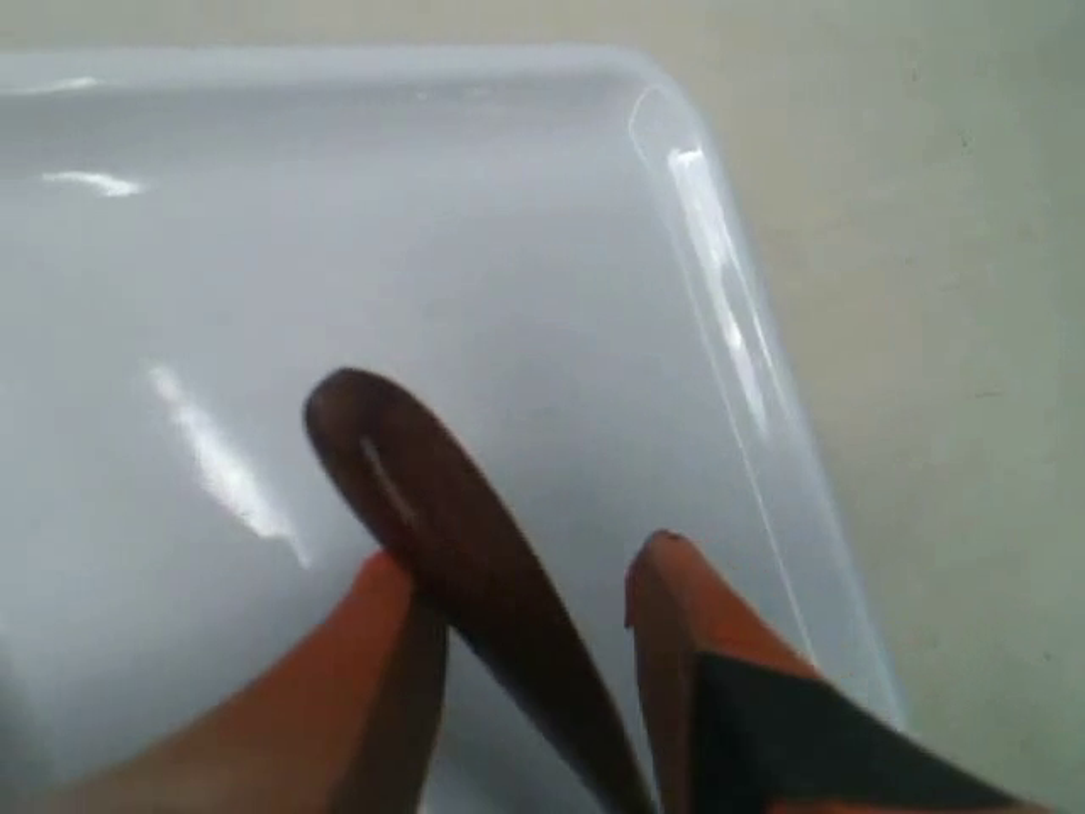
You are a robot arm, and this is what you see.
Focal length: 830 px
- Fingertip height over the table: 41 millimetres.
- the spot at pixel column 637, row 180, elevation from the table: 0 millimetres.
